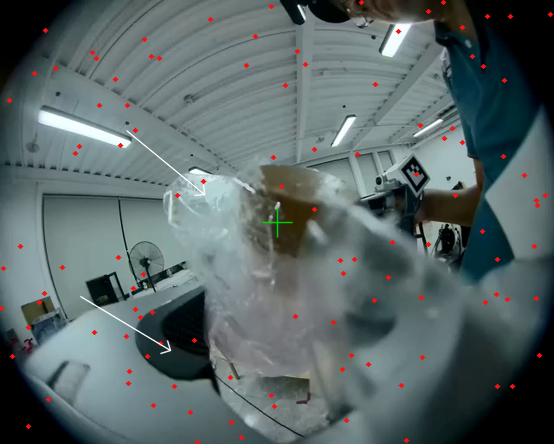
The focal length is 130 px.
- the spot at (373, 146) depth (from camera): 3.86 m
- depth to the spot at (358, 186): 4.13 m
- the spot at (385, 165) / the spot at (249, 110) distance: 5.34 m
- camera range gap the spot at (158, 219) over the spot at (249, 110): 1.28 m
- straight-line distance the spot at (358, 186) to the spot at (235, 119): 4.37 m
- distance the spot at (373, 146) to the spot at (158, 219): 7.57 m
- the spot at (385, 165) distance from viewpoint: 4.01 m
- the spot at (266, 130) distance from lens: 2.27 m
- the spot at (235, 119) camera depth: 1.74 m
